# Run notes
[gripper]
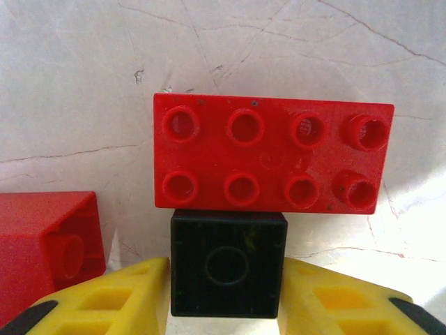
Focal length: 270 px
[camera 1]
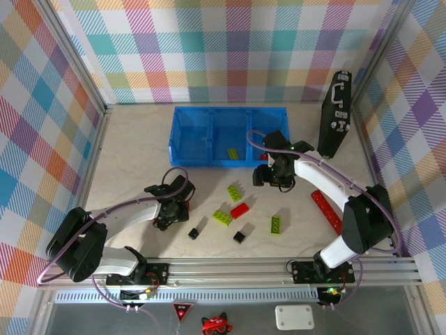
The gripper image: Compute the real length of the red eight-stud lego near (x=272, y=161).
6.3cm
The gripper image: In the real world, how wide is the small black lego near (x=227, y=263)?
3.1cm
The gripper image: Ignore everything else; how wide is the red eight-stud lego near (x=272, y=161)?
3.1cm
